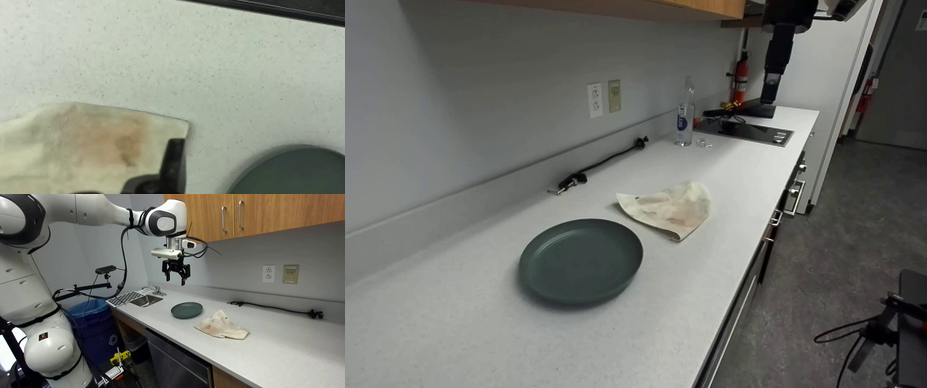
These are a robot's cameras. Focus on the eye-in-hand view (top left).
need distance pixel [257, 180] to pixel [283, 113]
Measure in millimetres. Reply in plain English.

About 110 mm, straight-line.

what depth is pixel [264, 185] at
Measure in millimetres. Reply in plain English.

It's 562 mm away.

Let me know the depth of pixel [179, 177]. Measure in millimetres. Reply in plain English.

Its depth is about 130 mm.

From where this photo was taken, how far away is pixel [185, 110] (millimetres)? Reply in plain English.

It's 513 mm away.

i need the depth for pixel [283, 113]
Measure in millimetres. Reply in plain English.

I'd say 534 mm.

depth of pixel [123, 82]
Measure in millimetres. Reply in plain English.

Somewhere near 489 mm.

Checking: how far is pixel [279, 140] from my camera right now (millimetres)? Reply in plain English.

It's about 548 mm away.

